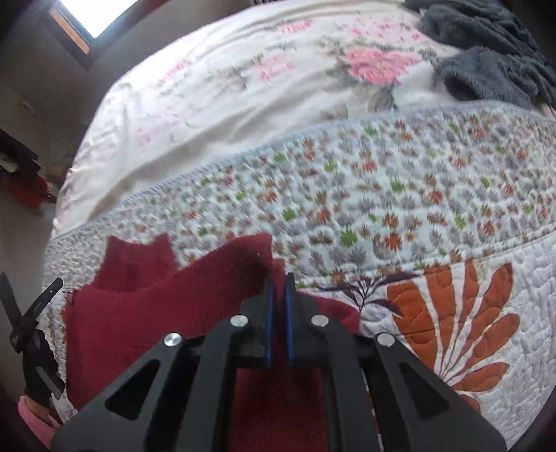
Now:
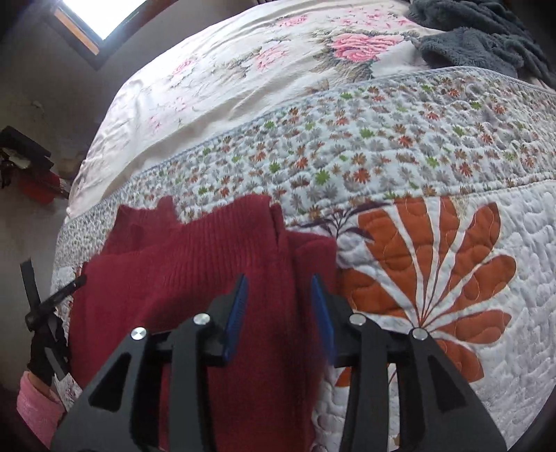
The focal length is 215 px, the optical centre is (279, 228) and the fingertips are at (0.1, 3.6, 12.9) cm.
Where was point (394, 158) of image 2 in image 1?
[425, 219]
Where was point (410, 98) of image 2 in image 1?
[438, 138]
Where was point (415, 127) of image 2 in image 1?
[444, 178]
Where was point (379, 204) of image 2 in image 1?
[409, 276]
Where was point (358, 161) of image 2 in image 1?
[389, 223]
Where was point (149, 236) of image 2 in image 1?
[144, 276]
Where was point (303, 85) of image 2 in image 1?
[317, 108]
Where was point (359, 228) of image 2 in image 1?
[387, 300]
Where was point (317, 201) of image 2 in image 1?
[341, 265]
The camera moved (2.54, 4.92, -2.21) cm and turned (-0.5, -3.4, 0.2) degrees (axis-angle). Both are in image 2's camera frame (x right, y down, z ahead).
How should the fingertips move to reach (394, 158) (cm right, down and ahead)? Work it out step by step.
In image 1: (425, 219)
Lens distortion: too large to triangulate
Estimated depth: about 15.2 cm
Right of the camera: about 9.5 cm
Down from the camera: about -5.8 cm
From the fingertips = (right, down, depth) - fingertips = (9.5, -5.8, 15.2) - (0.1, 3.6, 12.9) = (9.4, -9.4, 2.3) cm
Between the fingers? no
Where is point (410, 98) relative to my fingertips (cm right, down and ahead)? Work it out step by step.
In image 1: (438, 138)
Lens distortion: too large to triangulate
Estimated depth: about 16.4 cm
Right of the camera: about 14.0 cm
Down from the camera: about -13.9 cm
From the fingertips = (right, down, depth) - fingertips = (14.0, -13.9, 16.4) - (0.1, 3.6, 12.9) = (13.9, -17.5, 3.5) cm
Between the fingers? no
